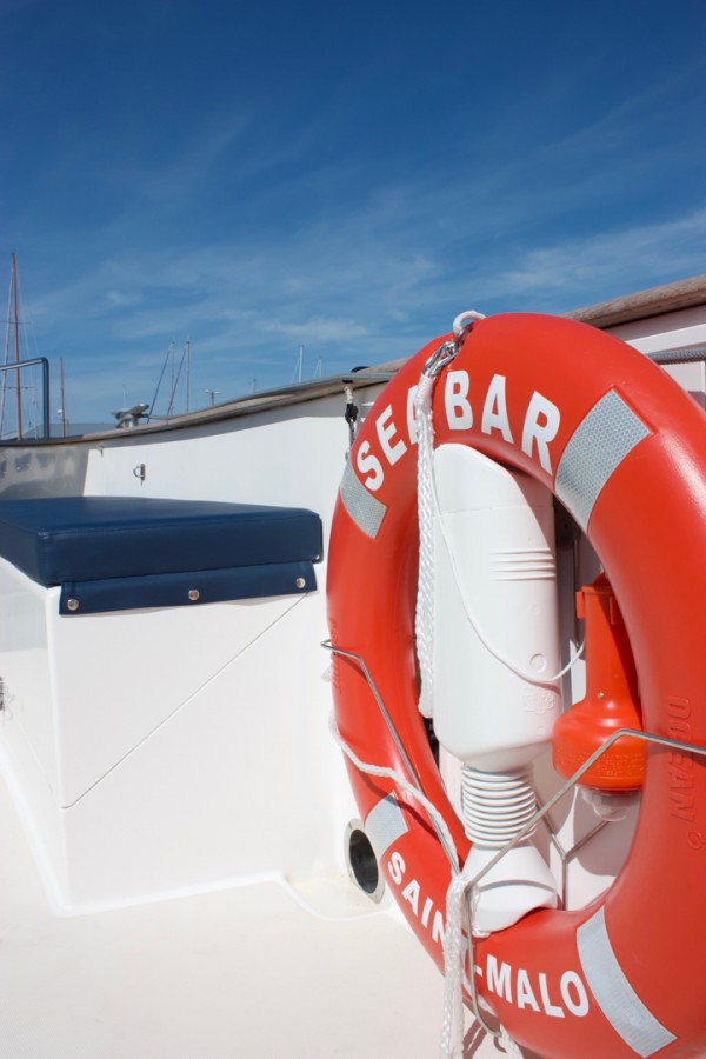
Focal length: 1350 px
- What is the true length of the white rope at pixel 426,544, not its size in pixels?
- 0.37 m
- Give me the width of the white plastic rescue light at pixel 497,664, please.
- 0.13 m
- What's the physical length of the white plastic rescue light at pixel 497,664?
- 0.49 m
